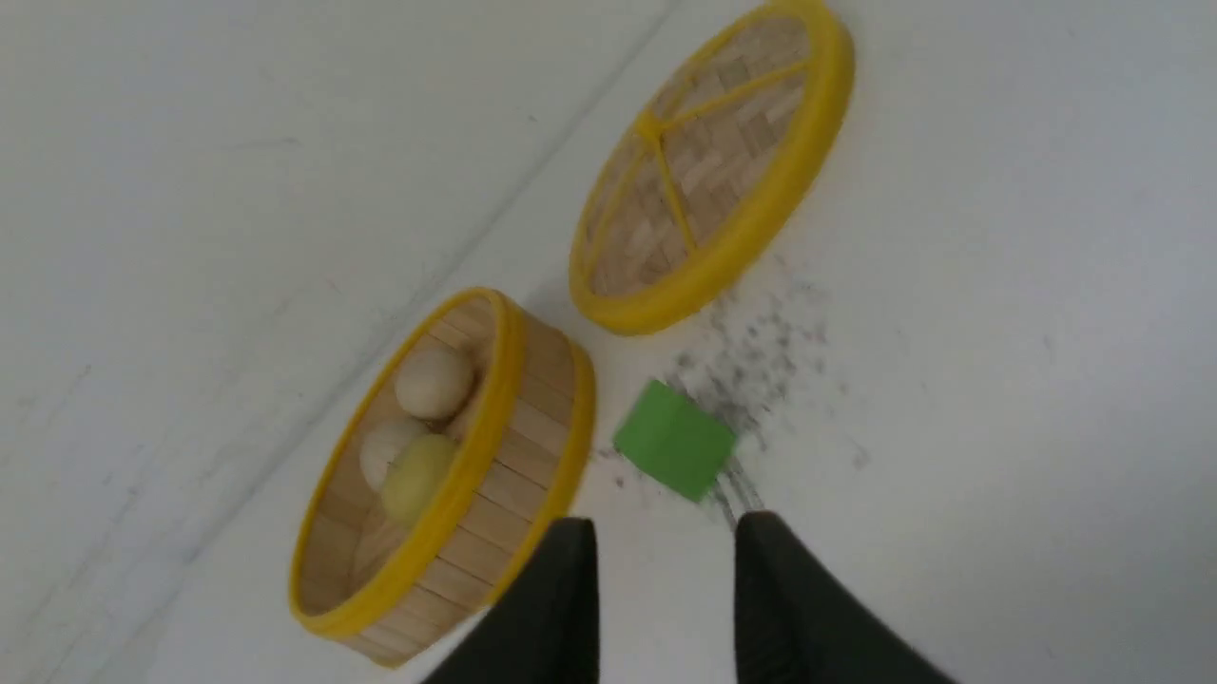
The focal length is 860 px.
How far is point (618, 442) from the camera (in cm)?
38.5
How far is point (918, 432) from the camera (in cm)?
30.4
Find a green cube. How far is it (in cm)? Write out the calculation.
Position in the image: (673, 440)
Endpoints: (630, 412), (719, 470)
Apparent size = √((719 − 630)² + (470 − 412)²) = 106 px
Physical size ≈ 4.7 cm
Distance = focal length × physical size / apparent size = 860 × 4.7 / 106 = 38.1 cm
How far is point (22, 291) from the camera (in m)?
0.80
